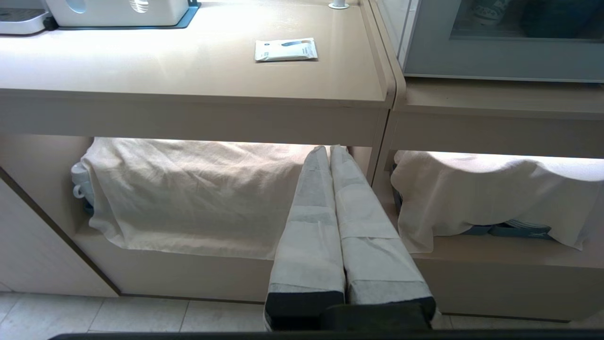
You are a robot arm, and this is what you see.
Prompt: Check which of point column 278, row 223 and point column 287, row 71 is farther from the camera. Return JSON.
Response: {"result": "point column 278, row 223"}

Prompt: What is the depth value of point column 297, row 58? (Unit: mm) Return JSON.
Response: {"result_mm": 611}

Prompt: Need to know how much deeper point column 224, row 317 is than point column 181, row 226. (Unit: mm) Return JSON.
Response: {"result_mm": 235}

